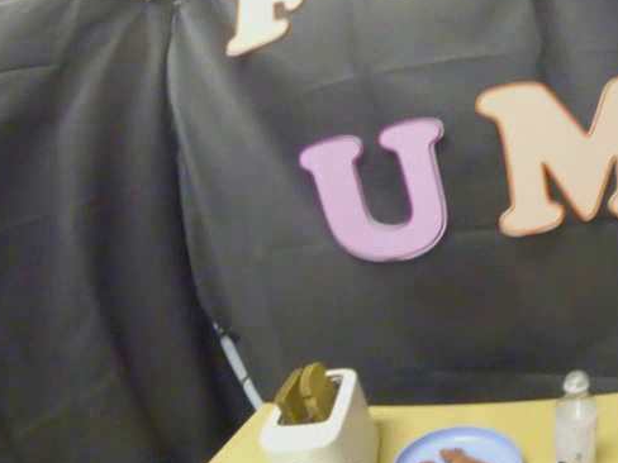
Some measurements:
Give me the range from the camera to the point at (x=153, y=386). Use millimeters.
The camera is 906 mm from the point at (x=153, y=386).
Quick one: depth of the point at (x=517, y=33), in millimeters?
652 mm or so.
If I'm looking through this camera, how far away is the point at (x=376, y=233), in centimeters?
I'd say 86.6 cm.
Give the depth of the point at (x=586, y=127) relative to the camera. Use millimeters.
Around 611 mm.
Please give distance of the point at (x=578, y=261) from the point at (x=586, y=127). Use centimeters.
They're about 30.0 cm apart.
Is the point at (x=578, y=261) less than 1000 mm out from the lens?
yes
